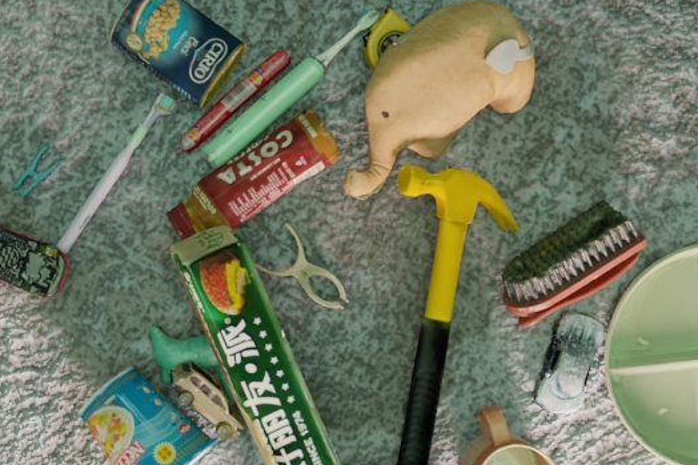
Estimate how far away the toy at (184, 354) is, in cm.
119.5
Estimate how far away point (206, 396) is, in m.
1.153
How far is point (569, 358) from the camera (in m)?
1.190
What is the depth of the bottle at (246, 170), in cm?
117.7
